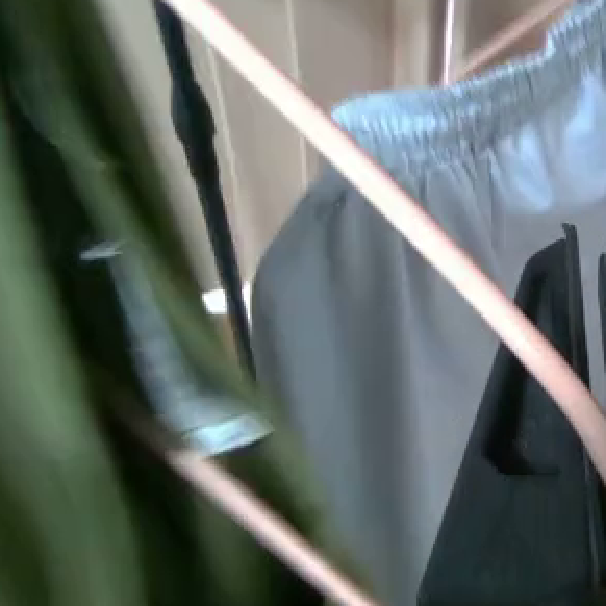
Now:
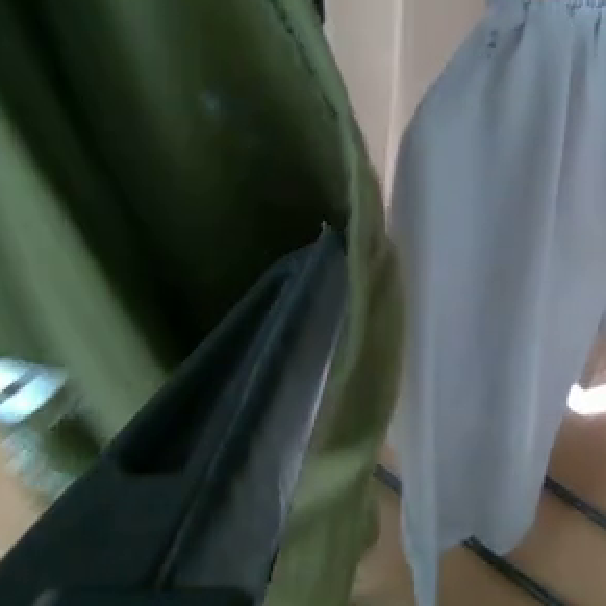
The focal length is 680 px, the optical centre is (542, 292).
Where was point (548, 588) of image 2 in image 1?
out of view
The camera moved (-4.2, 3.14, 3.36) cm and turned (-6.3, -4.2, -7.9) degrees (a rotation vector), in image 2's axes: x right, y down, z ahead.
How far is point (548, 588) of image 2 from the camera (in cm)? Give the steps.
In image 1: out of view, so can't triangulate
Estimated depth ≈ 110.0 cm
